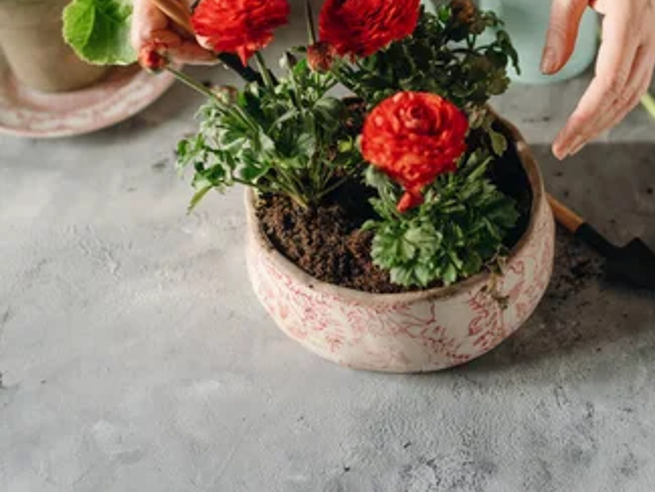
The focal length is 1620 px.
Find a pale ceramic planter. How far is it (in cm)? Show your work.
Pixel: (405, 314)
Opposite edges: (271, 314), (546, 286)
Apparent span = √((546 − 271)² + (314 − 286)²) = 276 px
Real span ≈ 16.7 cm
Distance from the camera = focal length × real span ÷ apparent span = 1620 × 16.7 ÷ 276 = 98.0 cm
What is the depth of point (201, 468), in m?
1.002
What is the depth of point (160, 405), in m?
1.033
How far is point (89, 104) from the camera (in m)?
1.212
